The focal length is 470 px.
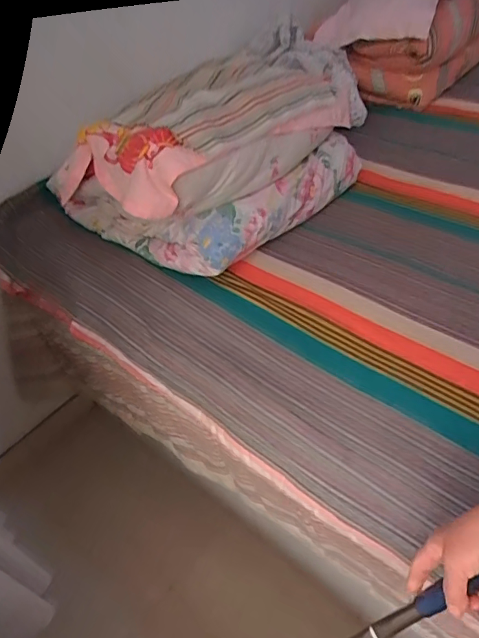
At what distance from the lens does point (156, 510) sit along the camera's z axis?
4.446 ft

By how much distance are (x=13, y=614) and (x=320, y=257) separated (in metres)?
0.836

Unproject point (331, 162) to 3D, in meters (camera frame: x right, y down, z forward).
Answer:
(0.196, -0.336, 1.006)

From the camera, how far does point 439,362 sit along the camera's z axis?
2.474ft

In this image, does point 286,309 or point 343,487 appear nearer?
point 343,487

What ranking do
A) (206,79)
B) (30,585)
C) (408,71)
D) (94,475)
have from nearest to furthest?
(30,585), (206,79), (408,71), (94,475)

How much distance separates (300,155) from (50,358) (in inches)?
30.79

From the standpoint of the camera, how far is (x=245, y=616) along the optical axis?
1.077 metres

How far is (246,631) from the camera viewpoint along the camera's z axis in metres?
1.063

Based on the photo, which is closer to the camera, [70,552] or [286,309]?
[286,309]

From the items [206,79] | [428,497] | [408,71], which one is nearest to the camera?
[428,497]

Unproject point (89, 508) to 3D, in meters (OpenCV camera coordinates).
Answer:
(-0.429, 0.540, 1.338)

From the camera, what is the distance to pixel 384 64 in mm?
1196

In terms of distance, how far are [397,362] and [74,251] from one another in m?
0.690

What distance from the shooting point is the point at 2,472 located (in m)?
1.259

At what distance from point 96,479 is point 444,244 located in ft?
3.592

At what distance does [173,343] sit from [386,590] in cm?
53.7

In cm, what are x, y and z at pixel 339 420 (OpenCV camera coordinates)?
(14.9, 15.1, 70.1)

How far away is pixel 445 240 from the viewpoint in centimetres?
93.1

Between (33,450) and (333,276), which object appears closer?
(333,276)

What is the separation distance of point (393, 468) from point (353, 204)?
62.6 cm

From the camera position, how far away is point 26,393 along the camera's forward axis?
1.250 meters

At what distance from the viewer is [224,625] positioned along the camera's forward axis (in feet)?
3.525
